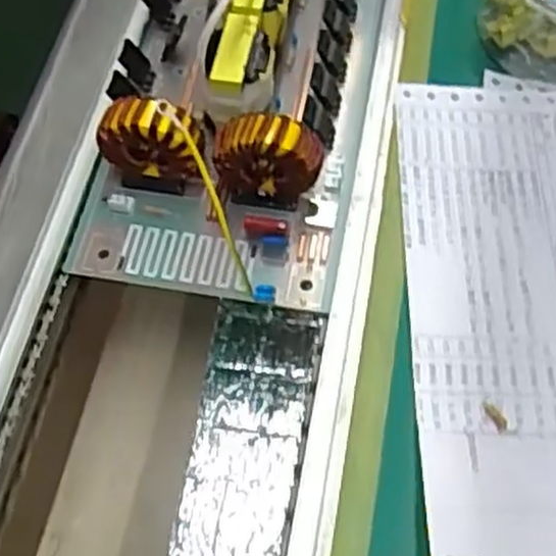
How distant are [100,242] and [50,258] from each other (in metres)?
0.026

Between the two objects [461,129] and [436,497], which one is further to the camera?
[461,129]

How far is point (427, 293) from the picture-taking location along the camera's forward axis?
0.370 m

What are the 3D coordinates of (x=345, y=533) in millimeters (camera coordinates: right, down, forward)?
(26, 100, 323)

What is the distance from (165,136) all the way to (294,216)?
0.251 feet

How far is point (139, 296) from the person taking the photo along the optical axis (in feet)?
1.644

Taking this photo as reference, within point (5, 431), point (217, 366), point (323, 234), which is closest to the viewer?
point (5, 431)

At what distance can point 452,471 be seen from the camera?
1.088ft

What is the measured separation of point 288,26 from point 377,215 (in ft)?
0.428

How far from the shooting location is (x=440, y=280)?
14.69 inches

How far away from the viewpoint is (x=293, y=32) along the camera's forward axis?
1.479ft

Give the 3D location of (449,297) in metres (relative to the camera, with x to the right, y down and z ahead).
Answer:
(0.078, 0.009, 0.369)

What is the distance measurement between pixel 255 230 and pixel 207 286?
3.6 cm

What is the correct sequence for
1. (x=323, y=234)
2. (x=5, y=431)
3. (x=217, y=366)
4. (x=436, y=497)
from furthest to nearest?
(x=217, y=366) → (x=323, y=234) → (x=5, y=431) → (x=436, y=497)

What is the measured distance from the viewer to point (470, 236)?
1.254 ft

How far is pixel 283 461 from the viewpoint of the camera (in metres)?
0.448

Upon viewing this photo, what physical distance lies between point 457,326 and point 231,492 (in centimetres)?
16.2

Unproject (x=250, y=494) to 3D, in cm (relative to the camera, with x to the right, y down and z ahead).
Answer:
(-1.5, 11.7, 44.1)

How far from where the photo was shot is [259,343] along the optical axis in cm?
48.0

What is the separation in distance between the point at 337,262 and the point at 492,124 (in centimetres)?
10.9

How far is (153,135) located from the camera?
0.377 meters

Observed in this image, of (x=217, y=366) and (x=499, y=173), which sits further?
(x=217, y=366)
